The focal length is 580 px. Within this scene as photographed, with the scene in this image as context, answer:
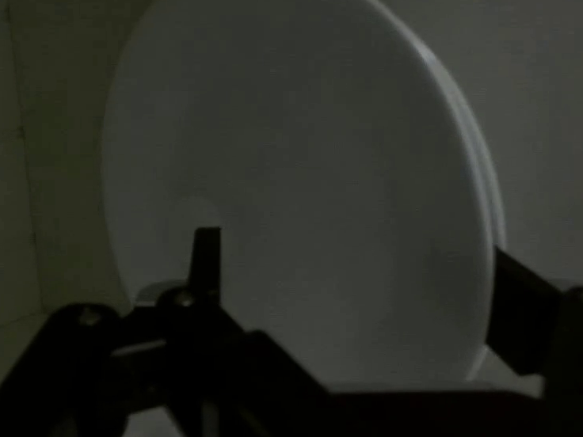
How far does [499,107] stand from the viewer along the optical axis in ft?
0.587

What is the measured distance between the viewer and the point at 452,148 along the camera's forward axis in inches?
6.16

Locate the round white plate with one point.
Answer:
(296, 136)

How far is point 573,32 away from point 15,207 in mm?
290

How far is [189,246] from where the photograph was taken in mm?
224

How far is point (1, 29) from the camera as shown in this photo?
0.296 meters

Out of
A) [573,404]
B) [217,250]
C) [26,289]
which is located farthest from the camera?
[26,289]

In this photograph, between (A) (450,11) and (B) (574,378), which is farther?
(A) (450,11)

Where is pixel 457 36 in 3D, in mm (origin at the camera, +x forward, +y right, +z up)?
(182, 50, 56)

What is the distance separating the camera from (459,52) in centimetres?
18.2

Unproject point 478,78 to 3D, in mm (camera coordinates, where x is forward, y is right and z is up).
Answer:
(180, 56, 42)

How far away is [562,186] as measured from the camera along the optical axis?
0.568 ft

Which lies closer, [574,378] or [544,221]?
[574,378]

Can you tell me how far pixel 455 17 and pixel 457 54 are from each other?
11 mm

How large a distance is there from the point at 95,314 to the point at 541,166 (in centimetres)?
13.1

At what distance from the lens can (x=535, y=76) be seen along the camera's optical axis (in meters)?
0.172

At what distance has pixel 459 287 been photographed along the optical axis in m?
0.162

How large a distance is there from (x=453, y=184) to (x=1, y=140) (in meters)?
0.257
